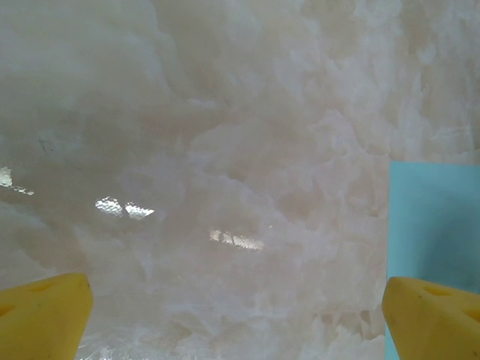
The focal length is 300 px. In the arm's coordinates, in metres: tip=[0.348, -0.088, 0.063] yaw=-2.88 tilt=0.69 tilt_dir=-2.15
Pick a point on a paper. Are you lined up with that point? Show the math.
Paper: at (433, 210)
Where the gripper would land if it went straight down: (180, 254)
Error right in the picture ≈ 0.213 m
Error up in the picture ≈ 0.010 m
Picture right, in the arm's axes = (cos(yaw), sin(yaw)) = (cos(-2.88), sin(-2.88)) = (-0.966, -0.259)
Picture up, in the arm's axes = (-sin(yaw), cos(yaw)) = (0.259, -0.966)
Move = error right × picture right + error up × picture up = 0.213 × (-0.966, -0.259) + 0.010 × (0.259, -0.966) = (-0.203, -0.065) m
Goal = tip + move = (0.348, -0.088) + (-0.203, -0.065) = (0.145, -0.153) m
Length of the move = √((-0.203)² + (-0.065)²) = 0.213 m
Lined up (within 0.02 m)? 0.213 ≥ 0.02, so no
